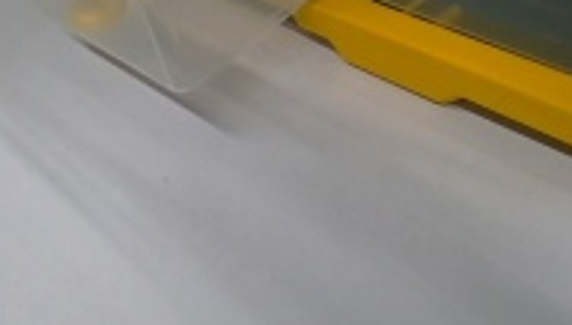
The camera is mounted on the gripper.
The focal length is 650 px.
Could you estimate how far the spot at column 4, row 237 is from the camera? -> about 0.241 m
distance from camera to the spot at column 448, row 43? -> about 0.244 m
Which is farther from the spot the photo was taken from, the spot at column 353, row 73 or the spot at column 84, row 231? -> the spot at column 353, row 73
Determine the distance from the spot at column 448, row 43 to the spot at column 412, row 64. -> about 0.015 m
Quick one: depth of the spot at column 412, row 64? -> about 0.252 m
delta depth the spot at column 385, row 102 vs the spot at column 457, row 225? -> about 0.046 m
